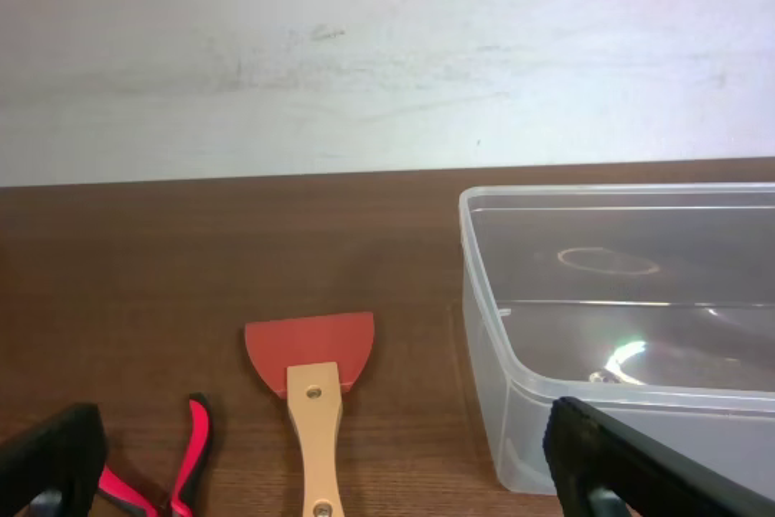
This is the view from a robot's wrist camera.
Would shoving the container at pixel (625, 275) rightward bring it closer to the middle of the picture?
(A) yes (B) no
B
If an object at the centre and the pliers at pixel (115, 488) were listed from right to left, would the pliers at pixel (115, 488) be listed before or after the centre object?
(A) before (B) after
B
